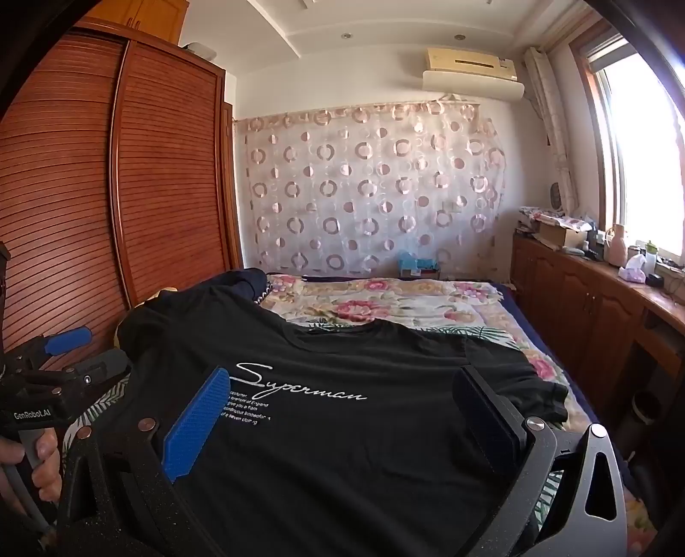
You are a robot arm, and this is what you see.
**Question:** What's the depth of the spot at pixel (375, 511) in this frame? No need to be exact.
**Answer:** 0.17 meters.

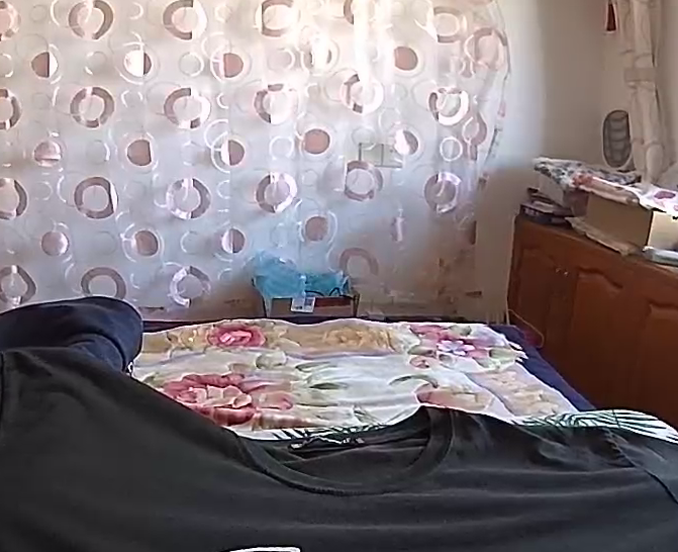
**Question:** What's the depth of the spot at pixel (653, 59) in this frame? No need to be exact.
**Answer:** 2.01 meters.

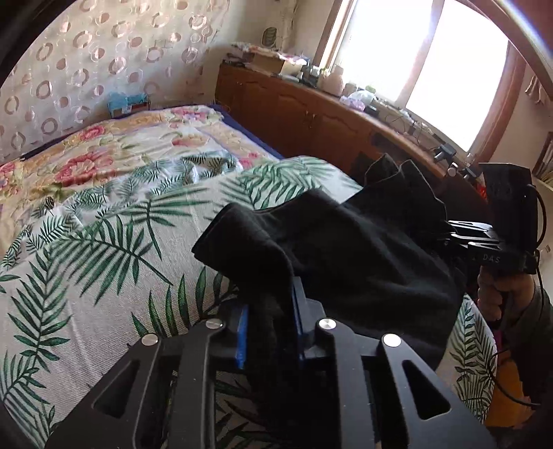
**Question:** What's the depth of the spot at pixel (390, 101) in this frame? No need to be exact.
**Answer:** 1.15 meters.

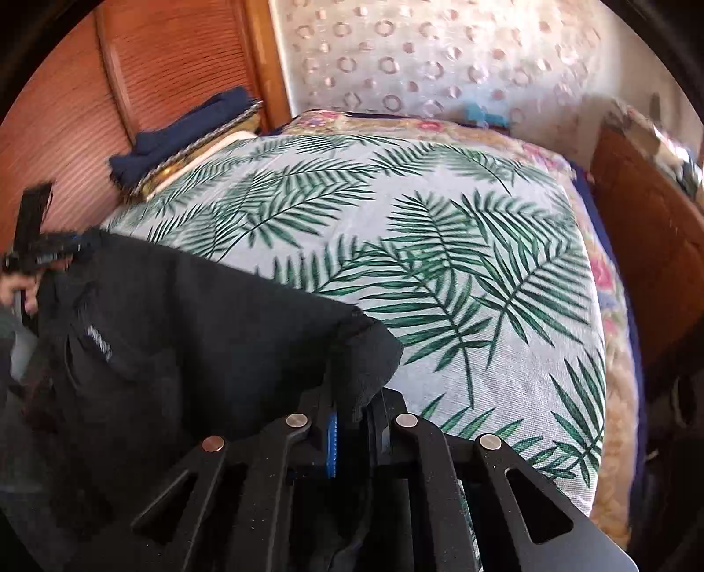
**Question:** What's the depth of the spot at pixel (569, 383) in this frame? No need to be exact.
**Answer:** 0.11 meters.

